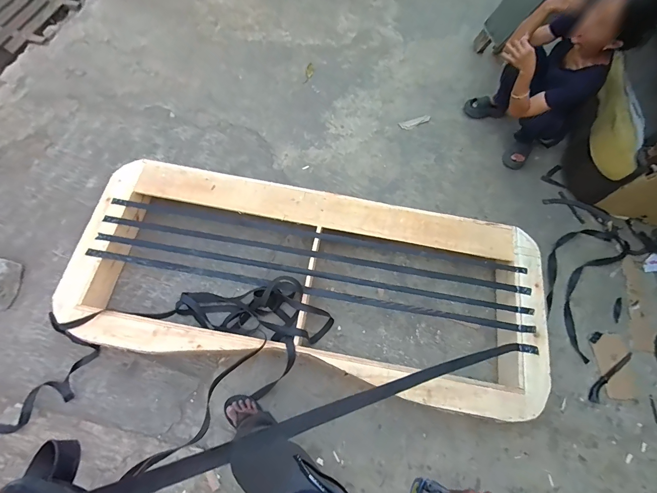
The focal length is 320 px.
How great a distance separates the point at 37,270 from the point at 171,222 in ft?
1.800

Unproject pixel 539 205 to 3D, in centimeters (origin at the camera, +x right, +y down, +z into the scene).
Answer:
(103.3, -19.8, 157.6)

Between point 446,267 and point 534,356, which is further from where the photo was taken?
point 446,267

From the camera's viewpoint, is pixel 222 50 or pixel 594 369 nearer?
pixel 594 369

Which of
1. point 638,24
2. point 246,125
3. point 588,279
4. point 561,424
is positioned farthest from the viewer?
point 246,125

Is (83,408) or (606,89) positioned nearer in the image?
(83,408)

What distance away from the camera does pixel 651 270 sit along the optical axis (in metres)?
1.460

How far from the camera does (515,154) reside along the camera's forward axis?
1.633m

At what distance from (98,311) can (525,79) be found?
6.020ft

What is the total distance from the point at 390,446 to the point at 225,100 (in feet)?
5.929

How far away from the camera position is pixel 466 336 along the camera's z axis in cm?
134.0

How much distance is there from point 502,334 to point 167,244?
139.9cm

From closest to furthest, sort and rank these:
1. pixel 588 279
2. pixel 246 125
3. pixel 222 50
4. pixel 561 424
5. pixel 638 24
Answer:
pixel 638 24 < pixel 561 424 < pixel 588 279 < pixel 246 125 < pixel 222 50

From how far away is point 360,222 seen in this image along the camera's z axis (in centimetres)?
136.1

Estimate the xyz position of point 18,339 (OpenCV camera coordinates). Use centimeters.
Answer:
(-119.8, 35.8, 124.3)

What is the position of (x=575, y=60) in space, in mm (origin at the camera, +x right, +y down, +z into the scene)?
(977, -737, 1274)

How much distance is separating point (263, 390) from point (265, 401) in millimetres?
61

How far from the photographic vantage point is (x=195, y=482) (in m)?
1.126

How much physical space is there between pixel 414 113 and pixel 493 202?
0.666 meters

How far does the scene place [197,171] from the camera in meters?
1.408

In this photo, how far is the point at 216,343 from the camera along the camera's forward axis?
1147 mm

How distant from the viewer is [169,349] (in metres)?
1.133

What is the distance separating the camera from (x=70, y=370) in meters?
1.223
